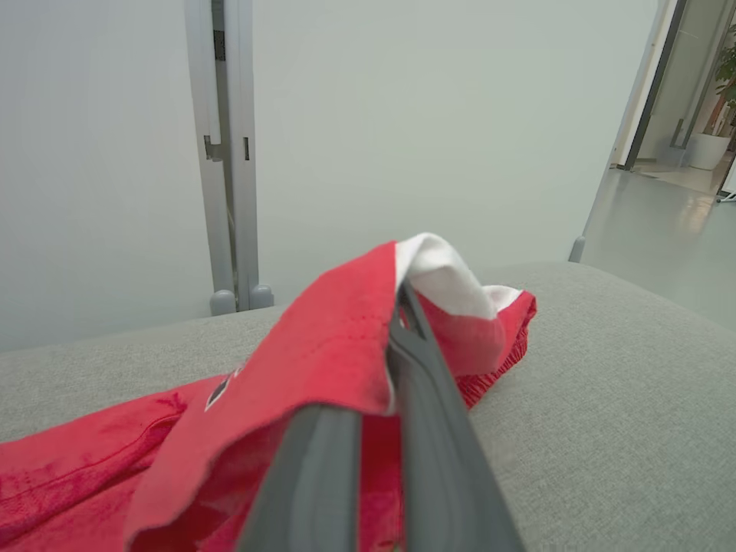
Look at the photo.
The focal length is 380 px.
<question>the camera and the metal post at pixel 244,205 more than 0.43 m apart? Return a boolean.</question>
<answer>true</answer>
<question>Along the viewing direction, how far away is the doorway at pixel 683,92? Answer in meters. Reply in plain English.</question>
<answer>The depth of the doorway at pixel 683,92 is 3.510 m.</answer>
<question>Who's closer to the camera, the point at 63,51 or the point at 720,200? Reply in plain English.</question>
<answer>Of the point at 63,51 and the point at 720,200, the shallower in depth is the point at 63,51.</answer>
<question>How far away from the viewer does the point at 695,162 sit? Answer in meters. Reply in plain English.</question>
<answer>The depth of the point at 695,162 is 3.855 m.</answer>
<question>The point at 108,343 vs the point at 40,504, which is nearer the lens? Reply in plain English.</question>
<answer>Out of the point at 108,343 and the point at 40,504, closest to the camera is the point at 40,504.</answer>
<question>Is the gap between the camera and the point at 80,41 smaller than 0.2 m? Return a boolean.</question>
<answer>false</answer>
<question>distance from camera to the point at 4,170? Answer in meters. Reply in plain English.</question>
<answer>The range from the camera to the point at 4,170 is 0.446 m.</answer>
